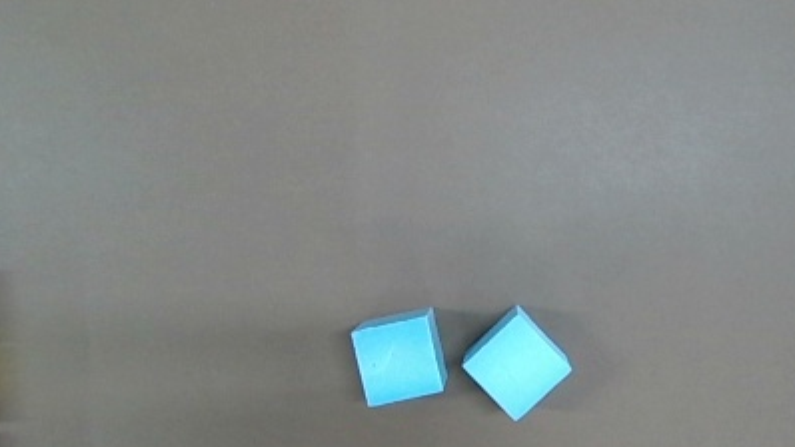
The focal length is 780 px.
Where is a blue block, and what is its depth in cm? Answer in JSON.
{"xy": [516, 362], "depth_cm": 59.9}
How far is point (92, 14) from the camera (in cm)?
63.6
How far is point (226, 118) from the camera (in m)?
0.639
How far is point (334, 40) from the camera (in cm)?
63.6
